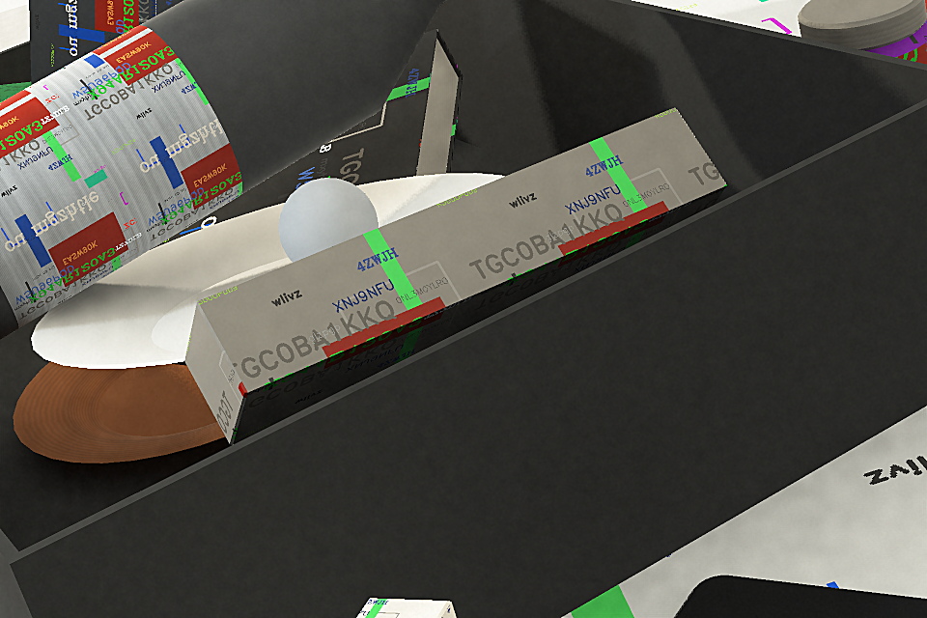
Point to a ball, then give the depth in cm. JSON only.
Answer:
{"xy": [323, 216], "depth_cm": 78.7}

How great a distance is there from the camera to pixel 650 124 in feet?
2.32

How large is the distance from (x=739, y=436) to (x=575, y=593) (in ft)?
0.28

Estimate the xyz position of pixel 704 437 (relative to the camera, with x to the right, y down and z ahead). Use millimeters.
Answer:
(88, 47, 691)

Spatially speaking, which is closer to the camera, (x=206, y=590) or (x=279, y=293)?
(x=206, y=590)

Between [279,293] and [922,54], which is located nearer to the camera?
[279,293]

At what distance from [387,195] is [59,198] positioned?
16.4 centimetres

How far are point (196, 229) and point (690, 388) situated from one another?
341 millimetres

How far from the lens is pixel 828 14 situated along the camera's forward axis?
0.89m

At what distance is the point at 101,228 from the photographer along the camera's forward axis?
0.80 m

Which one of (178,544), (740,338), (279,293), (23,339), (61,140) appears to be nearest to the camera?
(178,544)

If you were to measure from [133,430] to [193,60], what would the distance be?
0.611 feet

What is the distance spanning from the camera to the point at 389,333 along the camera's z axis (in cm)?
64.6

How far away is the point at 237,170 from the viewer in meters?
0.82

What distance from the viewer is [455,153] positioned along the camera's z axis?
1121mm

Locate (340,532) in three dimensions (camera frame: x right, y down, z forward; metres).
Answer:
(-0.041, 0.074, 0.622)

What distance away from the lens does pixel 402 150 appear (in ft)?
2.98

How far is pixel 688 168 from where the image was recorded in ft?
2.30
